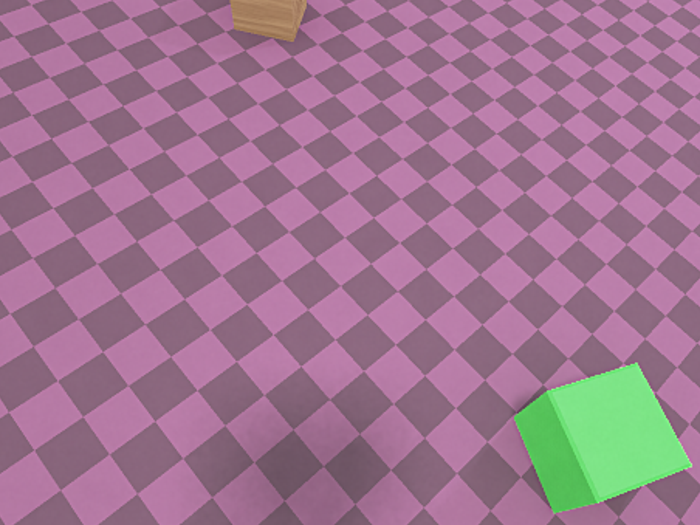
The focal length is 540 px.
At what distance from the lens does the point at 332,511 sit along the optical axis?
6.82 inches

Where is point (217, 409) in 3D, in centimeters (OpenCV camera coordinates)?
(-4.5, 5.0, 18.8)

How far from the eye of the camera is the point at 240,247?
0.221 metres

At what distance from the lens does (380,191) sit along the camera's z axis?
0.785ft

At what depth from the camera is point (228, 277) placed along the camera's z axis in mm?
214

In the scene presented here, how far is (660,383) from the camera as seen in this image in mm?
201

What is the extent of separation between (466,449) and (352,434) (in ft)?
0.134

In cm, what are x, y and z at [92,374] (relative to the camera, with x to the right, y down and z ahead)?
(-8.7, 3.8, 19.3)

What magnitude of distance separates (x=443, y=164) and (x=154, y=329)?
14.1 cm

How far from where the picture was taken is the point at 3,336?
0.198 meters

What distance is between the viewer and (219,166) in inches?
9.48

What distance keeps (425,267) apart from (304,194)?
0.061 metres

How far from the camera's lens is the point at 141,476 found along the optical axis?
0.177 metres

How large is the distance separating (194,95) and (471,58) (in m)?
0.142
